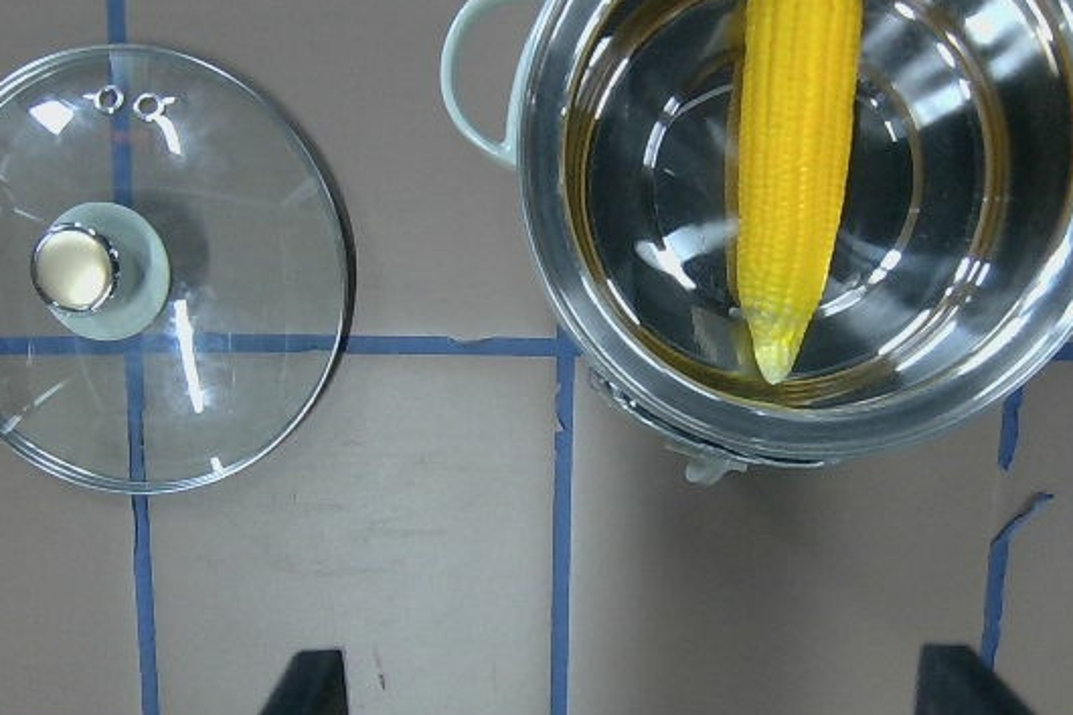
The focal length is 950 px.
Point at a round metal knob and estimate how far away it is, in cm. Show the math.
Location: (73, 262)
Endpoints: (75, 223), (75, 312)
Apparent size = 312 − 223 = 89 px
Real size ≈ 4.2 cm
Distance from the camera = focal length × real size ÷ apparent size = 950 × 4.2 ÷ 89 = 44.8 cm
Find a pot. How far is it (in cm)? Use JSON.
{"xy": [1001, 167], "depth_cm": 40.2}
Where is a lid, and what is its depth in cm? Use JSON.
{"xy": [136, 272], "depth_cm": 46.9}
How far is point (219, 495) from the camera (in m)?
0.530
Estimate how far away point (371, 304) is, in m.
0.511
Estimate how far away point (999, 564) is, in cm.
51.5
